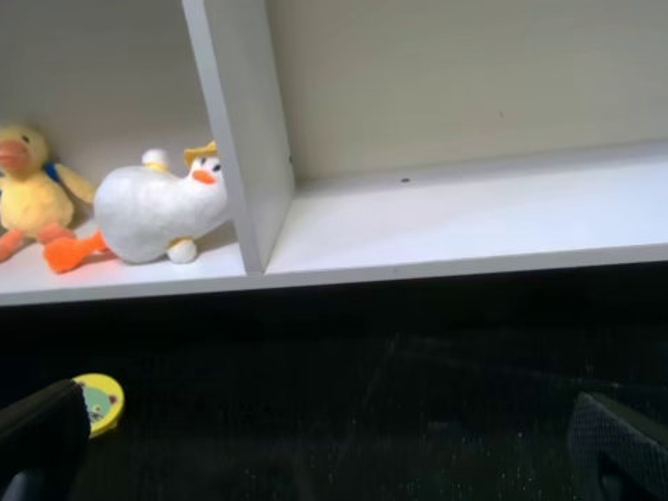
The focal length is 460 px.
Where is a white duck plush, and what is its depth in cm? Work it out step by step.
Position in the image: (159, 209)
Endpoints: (127, 167), (140, 261)
Apparent size = √((140 - 127)² + (261 - 167)²) = 95 px
Real size ≈ 7.3 cm
Depth = focal length · real size / apparent size = 460 · 7.3 / 95 = 35.3 cm
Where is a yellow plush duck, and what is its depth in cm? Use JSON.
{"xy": [29, 192], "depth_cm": 42.6}
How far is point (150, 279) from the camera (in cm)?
34.0
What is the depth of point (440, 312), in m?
0.394
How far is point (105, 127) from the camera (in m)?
0.456
